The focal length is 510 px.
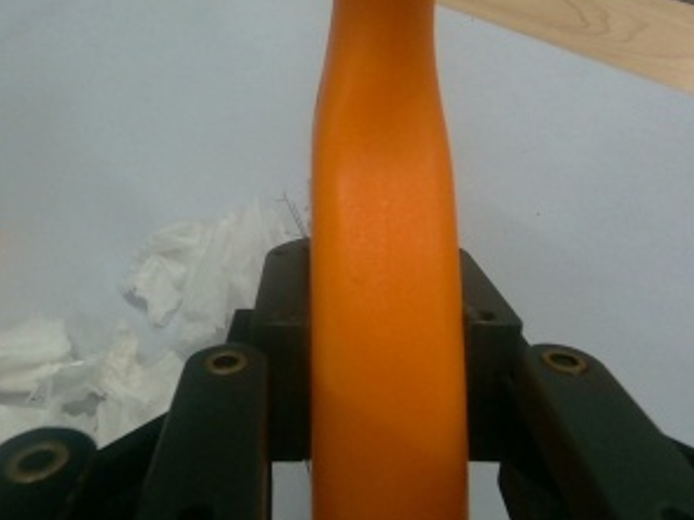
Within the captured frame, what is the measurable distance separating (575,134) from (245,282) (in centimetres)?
16.1

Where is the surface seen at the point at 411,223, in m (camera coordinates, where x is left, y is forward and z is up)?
(-0.010, 0.080, 0.006)

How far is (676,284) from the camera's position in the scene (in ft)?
0.643

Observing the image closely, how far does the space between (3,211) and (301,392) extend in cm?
22.7

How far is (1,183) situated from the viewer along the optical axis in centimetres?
24.4

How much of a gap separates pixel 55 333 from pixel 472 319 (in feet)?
0.521

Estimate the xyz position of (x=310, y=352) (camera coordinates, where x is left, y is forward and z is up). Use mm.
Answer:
(6, 79, -14)

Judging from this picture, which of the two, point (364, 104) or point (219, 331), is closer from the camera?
point (364, 104)

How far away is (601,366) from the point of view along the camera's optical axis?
2.92 inches

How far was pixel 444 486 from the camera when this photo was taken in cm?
7.2

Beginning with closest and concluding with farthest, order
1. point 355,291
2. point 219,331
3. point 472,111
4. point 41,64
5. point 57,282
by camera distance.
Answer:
point 355,291 → point 219,331 → point 57,282 → point 472,111 → point 41,64

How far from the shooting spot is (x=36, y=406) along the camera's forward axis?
0.528 ft

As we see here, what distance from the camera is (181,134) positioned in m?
0.253

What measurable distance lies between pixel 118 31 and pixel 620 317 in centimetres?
30.5

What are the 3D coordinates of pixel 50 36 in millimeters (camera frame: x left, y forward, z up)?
(183, 299, 138)

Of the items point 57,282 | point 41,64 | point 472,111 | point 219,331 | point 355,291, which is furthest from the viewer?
point 41,64

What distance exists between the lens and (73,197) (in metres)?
0.237

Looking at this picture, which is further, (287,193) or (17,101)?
(17,101)

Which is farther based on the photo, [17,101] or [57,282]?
[17,101]

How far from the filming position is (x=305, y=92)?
26.2cm

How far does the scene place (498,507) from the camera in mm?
163

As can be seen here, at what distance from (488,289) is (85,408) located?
13.1 cm

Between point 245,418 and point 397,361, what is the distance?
0.079ft
